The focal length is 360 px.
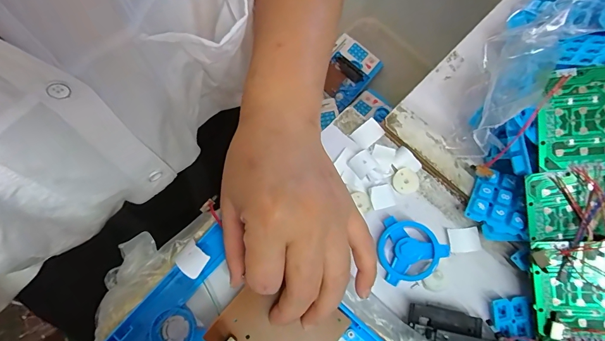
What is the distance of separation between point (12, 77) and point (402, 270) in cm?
28.4

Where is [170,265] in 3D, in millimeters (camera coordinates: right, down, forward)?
(-98, 70, 262)

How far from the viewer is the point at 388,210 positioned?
316mm

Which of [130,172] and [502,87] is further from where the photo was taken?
[502,87]

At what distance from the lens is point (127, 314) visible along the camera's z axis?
252 millimetres

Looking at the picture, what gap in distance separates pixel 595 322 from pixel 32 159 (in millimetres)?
388

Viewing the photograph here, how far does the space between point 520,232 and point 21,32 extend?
354 millimetres

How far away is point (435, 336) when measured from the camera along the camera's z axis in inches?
10.02

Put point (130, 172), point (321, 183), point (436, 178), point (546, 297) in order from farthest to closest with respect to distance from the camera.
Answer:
point (436, 178)
point (546, 297)
point (130, 172)
point (321, 183)

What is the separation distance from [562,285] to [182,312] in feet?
0.93

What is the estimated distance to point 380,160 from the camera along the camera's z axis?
1.081ft

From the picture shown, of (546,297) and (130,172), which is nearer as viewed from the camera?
(130,172)

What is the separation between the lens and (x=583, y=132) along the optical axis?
0.26 m

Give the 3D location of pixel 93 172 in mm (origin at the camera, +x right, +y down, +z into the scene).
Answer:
(-134, 2, 228)

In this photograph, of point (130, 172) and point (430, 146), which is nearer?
point (130, 172)

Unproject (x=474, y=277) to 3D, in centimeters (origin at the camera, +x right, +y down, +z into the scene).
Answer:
(14.6, 9.1, 30.2)

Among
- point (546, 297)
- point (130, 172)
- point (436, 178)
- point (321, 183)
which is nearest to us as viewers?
point (321, 183)

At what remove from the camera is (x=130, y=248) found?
0.902ft

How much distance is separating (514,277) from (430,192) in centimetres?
9.9

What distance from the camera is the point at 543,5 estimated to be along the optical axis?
1.069 ft

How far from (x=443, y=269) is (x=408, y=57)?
99.4 centimetres

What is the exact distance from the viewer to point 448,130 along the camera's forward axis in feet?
1.08

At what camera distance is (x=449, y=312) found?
278mm
